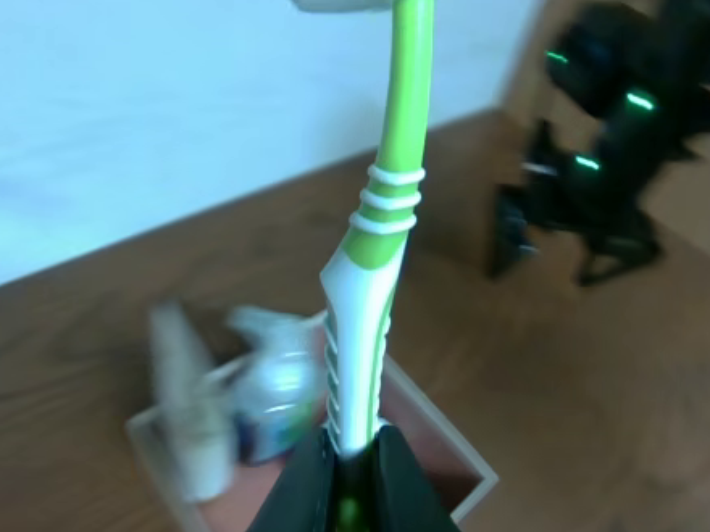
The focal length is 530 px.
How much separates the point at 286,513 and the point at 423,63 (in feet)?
0.205

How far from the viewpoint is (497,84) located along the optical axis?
93.4 centimetres

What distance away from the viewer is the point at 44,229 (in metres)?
0.514

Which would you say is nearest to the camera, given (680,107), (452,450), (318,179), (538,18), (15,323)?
(680,107)

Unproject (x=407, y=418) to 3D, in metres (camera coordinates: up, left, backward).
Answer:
(-0.128, -0.044, -0.442)

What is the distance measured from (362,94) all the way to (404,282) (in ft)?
0.865

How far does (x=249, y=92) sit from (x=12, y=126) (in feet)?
0.771

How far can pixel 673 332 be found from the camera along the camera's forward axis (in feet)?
2.168

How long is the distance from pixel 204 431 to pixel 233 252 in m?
0.340

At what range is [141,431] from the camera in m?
0.449

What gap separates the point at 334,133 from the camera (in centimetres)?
71.7

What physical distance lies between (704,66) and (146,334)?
0.500 m

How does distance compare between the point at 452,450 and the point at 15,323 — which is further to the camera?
the point at 15,323

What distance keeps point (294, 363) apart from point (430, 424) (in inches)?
5.05

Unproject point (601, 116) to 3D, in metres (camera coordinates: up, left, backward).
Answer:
(0.109, -0.180, -0.387)

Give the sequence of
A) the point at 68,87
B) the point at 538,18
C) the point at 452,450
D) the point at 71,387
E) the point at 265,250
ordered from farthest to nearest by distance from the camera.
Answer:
the point at 538,18
the point at 265,250
the point at 71,387
the point at 68,87
the point at 452,450

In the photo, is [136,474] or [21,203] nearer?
[136,474]

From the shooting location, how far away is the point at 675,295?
708mm

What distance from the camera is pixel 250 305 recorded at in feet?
1.861

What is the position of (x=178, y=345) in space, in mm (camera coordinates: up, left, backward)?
(-45, 99, -290)

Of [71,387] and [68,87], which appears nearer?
[68,87]

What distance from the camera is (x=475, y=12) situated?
75.2 cm

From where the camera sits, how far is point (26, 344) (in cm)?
48.7
